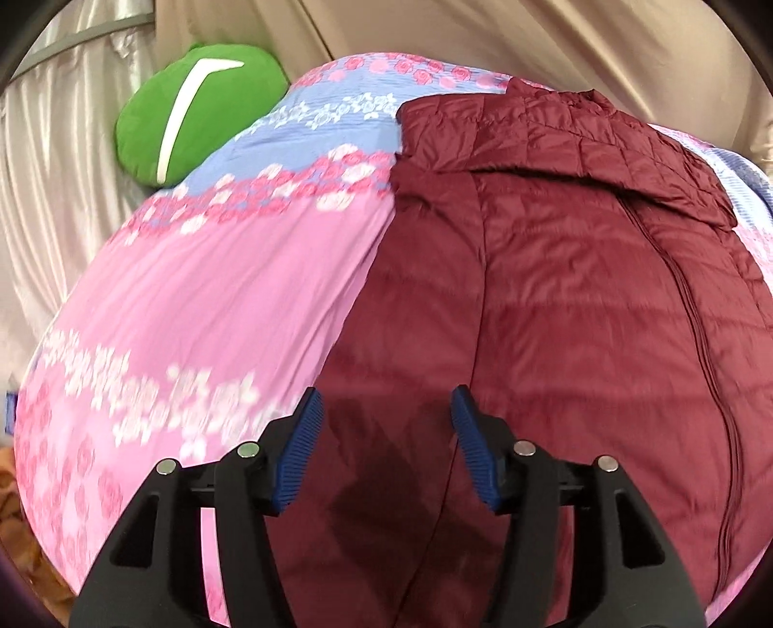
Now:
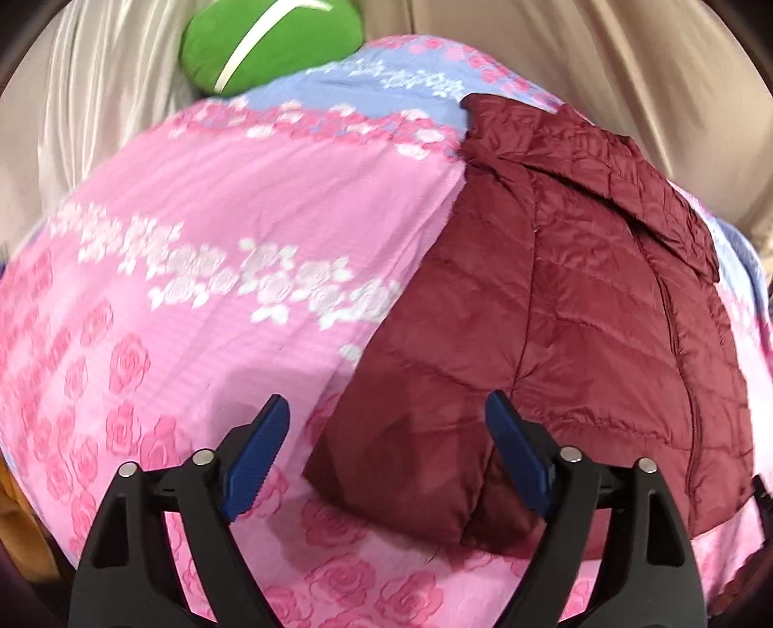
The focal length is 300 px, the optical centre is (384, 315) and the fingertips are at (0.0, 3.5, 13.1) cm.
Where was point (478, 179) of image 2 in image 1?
[401, 217]
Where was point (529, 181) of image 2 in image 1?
[475, 192]
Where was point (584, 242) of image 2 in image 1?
[558, 253]
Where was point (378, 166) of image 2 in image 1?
[295, 236]
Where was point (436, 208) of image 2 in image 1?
[352, 274]
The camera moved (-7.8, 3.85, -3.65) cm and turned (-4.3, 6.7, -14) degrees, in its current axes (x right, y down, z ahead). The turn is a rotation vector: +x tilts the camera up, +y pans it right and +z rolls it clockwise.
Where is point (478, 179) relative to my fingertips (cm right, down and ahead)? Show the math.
Match in image 1: (401, 217)
Lens distortion: too large to triangulate
Depth by eye ~ 25.1 cm
Right of the camera ~ 8.8 cm
Down from the camera ~ -12.8 cm
Offset = (right, down, depth) - fingertips = (8.8, -12.8, 25.1) - (0.0, 3.5, 13.1) = (8.8, -16.3, 12.0) cm
Between the fingers? no
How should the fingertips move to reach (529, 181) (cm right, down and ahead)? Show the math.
Match in image 1: (475, 192)
Lens distortion: too large to triangulate
Depth by eye ~ 26.3 cm
Right of the camera ~ 15.0 cm
Down from the camera ~ -14.0 cm
Offset = (right, down, depth) - fingertips = (15.0, -14.0, 26.3) - (0.0, 3.5, 13.1) = (15.0, -17.5, 13.2) cm
Between the fingers? no
